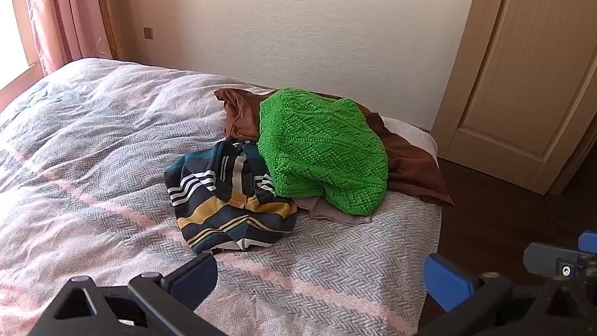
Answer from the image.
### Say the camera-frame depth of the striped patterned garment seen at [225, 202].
~55.2 centimeters

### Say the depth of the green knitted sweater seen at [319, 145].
~61.7 centimeters

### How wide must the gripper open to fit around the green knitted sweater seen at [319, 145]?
~26.3 centimeters

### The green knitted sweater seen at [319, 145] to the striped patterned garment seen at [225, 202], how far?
~20.6 centimeters

